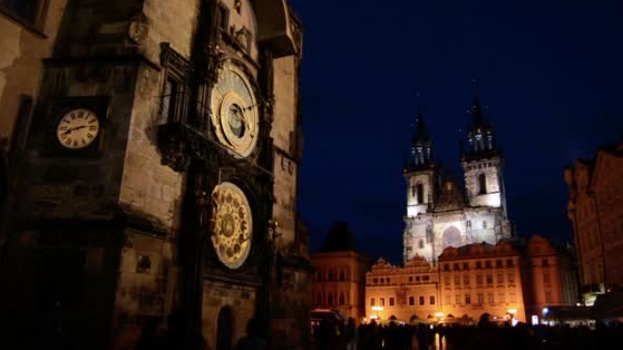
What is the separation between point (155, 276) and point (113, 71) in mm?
4732

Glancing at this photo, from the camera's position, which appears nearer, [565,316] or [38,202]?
[38,202]

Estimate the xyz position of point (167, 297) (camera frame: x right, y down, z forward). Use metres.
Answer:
(-3.25, 2.76, 12.00)

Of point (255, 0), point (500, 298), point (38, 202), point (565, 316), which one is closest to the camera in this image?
point (38, 202)

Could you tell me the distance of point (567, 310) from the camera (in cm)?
2451

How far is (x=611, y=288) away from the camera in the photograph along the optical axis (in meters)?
33.7

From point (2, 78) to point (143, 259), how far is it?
4.82 meters

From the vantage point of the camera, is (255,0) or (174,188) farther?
(255,0)

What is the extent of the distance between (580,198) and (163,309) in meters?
39.9

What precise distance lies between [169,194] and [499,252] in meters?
65.9

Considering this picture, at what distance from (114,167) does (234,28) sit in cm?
731

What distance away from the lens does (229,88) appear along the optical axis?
15683 mm

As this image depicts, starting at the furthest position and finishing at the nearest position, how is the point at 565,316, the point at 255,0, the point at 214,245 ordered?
the point at 565,316 > the point at 255,0 > the point at 214,245

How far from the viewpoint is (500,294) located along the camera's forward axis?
227 feet

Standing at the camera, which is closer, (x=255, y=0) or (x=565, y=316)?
(x=255, y=0)

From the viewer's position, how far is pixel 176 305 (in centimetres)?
1221

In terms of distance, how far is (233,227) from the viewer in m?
14.9

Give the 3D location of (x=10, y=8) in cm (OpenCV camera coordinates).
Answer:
(-675, -374, 1191)

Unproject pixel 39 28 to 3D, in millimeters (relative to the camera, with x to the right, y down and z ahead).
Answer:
(-6226, -3356, 12150)

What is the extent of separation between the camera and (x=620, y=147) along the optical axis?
33646mm

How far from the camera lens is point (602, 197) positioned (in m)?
37.2

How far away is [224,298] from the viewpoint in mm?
14161

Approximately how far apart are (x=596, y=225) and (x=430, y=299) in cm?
3980
